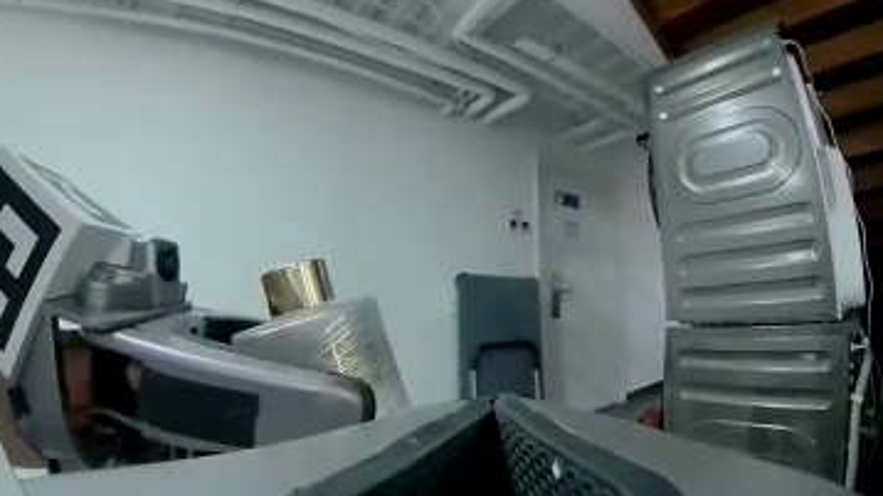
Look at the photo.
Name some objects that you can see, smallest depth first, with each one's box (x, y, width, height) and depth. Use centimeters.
- silver metal appliance: [649, 30, 217, 454], 82.9 cm
- gray chair: [456, 274, 87, 126], 218.9 cm
- white door: [538, 160, 86, 250], 304.8 cm

